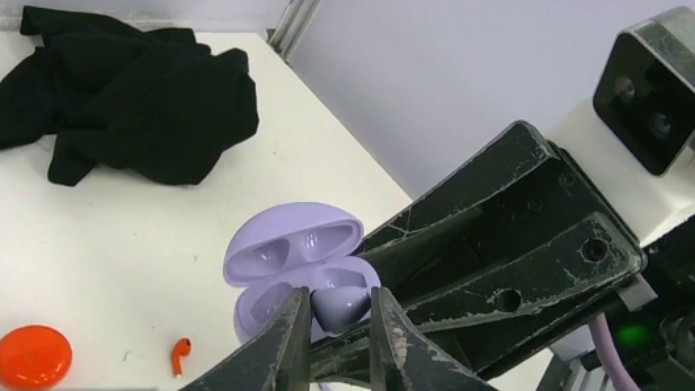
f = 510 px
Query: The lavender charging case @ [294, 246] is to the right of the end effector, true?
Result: No.
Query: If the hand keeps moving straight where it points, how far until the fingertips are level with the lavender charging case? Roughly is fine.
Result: 2 cm.
